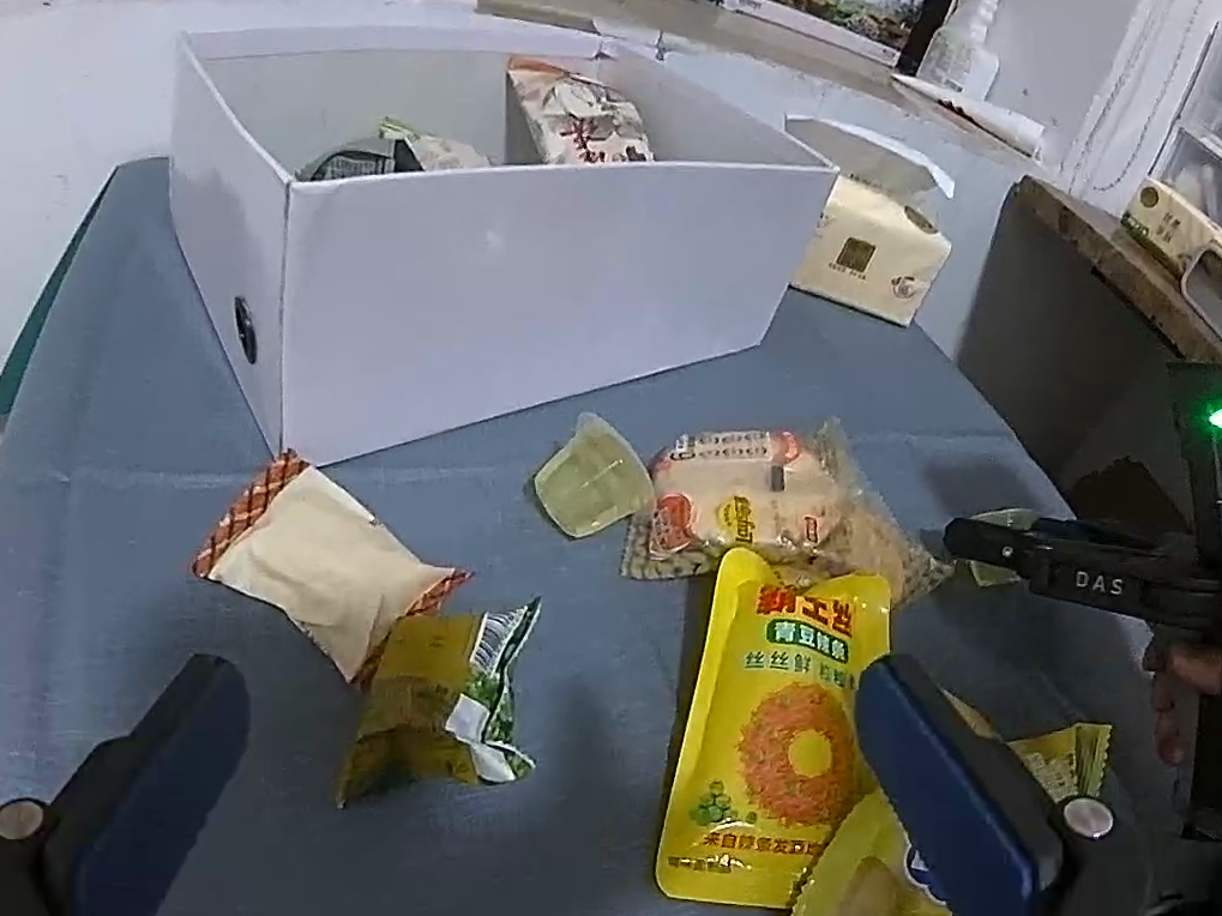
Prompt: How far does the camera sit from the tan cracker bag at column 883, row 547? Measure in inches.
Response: approx. 11.4 in

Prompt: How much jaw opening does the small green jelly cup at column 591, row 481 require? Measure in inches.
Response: approx. 1.7 in

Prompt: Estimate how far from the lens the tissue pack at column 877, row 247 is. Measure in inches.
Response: approx. 17.9 in

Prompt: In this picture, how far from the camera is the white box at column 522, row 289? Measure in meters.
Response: approx. 0.267 m

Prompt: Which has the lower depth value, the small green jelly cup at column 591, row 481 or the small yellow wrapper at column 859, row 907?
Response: the small yellow wrapper

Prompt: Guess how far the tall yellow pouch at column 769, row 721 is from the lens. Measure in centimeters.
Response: approx. 21.4 cm

